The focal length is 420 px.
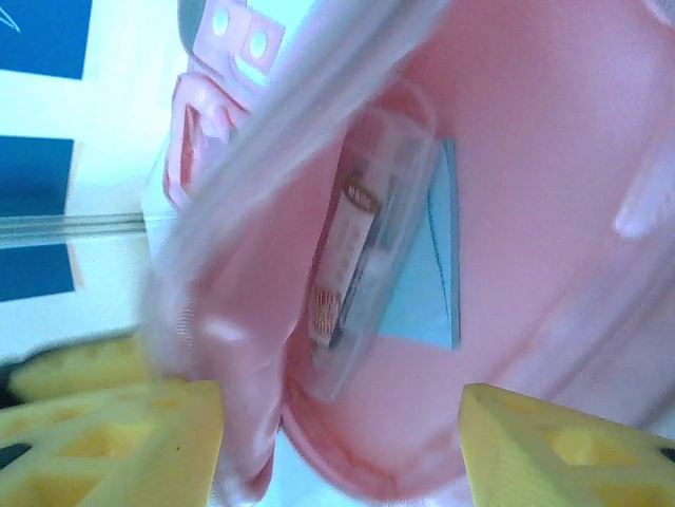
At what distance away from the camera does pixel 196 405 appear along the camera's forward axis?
0.079 metres

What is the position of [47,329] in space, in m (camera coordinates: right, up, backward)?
(-0.513, -0.135, -0.733)

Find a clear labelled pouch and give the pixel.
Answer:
(364, 254)

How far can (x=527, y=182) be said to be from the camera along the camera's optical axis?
0.481 feet

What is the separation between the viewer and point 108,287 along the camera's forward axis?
81.0cm

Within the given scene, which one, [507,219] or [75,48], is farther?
[75,48]

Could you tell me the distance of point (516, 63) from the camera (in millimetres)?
136

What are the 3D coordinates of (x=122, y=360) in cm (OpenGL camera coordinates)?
(-6.8, -3.4, -13.1)

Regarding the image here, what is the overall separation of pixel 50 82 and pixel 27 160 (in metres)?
0.175

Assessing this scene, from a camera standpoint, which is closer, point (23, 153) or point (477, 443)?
point (477, 443)

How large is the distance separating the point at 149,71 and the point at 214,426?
55.6 cm

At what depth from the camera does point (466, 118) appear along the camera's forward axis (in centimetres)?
15.0

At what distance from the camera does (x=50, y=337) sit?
0.729 metres

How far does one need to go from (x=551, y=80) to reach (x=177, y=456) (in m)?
0.147

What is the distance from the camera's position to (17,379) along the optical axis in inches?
5.21

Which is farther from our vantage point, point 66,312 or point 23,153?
point 66,312

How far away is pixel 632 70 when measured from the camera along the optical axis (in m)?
0.122

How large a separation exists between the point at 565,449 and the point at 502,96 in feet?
0.374
